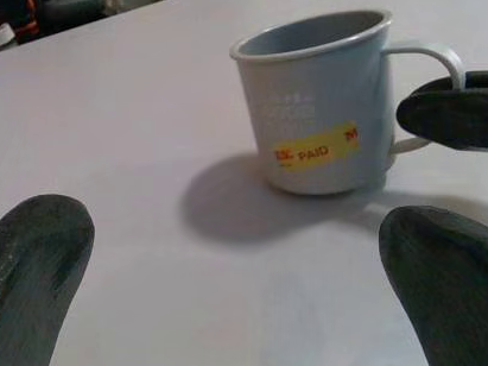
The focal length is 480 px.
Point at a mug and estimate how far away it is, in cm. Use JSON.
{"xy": [314, 74], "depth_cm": 21.8}
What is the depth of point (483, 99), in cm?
20.1
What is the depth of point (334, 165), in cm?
24.3
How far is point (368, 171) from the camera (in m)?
0.248
